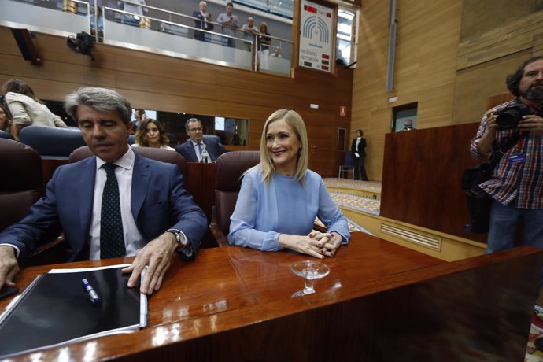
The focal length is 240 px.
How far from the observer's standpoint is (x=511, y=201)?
55.1 inches

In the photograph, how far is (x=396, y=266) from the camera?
2.75ft

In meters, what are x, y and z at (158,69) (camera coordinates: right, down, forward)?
(-2.57, -2.54, 5.52)

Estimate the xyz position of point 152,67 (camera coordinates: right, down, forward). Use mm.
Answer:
(-2692, -2568, 5473)

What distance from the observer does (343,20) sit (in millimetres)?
7949

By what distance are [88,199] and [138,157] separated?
28cm

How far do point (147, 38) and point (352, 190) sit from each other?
18.4 ft

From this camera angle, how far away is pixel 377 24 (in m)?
6.76

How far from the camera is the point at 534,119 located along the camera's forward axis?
50.5 inches

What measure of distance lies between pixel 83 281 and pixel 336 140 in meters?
7.65

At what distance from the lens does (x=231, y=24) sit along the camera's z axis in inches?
239

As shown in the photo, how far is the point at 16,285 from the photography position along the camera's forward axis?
2.13 feet

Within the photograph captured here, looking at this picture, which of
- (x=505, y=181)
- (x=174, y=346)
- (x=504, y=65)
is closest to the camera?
(x=174, y=346)

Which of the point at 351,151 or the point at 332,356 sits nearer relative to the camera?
the point at 332,356

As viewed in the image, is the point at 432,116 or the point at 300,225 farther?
the point at 432,116

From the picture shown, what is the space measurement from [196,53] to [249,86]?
4.80 ft

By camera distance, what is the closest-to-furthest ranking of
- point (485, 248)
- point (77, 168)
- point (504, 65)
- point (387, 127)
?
point (77, 168) → point (485, 248) → point (504, 65) → point (387, 127)

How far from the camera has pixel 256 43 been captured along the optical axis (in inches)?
247

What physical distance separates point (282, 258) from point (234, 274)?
0.70 feet

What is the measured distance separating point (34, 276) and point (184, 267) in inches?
16.0

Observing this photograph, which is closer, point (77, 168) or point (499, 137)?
point (77, 168)

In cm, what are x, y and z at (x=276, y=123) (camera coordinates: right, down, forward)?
(3, -30, 129)

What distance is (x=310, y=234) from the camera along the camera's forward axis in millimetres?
1003
